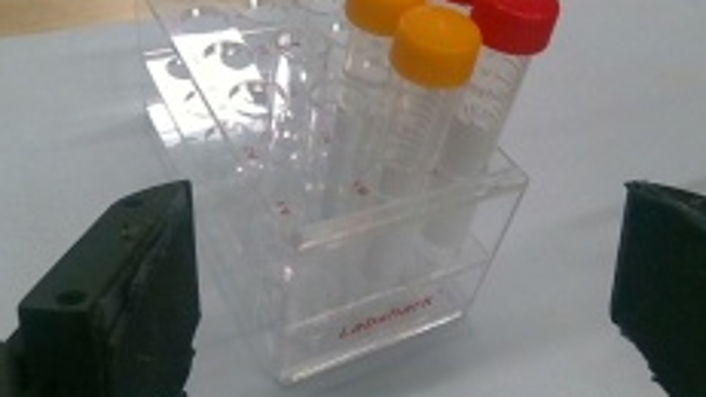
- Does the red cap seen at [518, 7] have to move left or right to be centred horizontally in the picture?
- Left
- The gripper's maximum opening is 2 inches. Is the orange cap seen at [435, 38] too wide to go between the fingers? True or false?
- False
